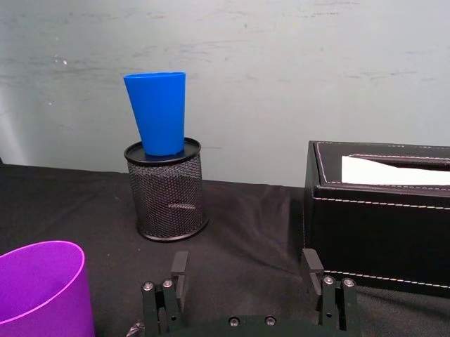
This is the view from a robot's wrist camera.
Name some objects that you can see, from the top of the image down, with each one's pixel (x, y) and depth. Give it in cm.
1. blue cup: [157, 99]; 26.4 cm
2. black mesh pen holder: [167, 190]; 28.4 cm
3. black tissue box: [396, 237]; 21.5 cm

